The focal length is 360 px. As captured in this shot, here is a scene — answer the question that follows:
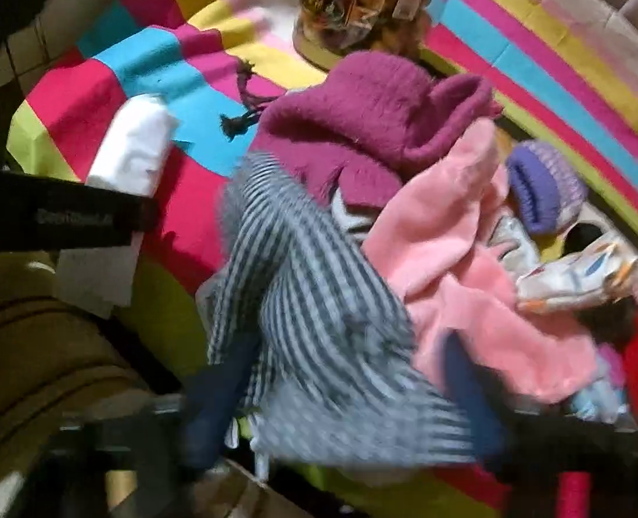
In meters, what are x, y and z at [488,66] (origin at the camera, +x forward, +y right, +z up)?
(0.379, 0.217, 0.250)

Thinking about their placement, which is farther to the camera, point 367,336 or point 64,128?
point 64,128

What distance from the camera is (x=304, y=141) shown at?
0.190 metres

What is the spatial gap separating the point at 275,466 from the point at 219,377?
0.314ft

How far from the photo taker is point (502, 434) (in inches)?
2.50

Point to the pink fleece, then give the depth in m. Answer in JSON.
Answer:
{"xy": [467, 284], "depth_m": 0.142}

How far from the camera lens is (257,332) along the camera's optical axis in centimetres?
10.9

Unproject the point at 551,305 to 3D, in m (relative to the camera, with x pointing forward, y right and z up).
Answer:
(0.120, 0.092, -0.020)

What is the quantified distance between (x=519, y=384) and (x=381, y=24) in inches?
10.71

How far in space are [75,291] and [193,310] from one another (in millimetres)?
64

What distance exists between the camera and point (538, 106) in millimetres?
360

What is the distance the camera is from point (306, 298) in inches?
3.52

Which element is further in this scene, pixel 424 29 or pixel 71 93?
pixel 424 29

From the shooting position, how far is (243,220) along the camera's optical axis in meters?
0.104

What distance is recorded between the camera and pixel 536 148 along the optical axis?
0.233 m

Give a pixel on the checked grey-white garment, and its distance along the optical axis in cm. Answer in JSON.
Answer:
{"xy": [303, 284], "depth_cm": 9.1}

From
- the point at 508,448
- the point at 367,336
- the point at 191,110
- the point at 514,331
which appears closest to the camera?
the point at 508,448

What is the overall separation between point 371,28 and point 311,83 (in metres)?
0.071

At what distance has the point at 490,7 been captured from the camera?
0.377 meters
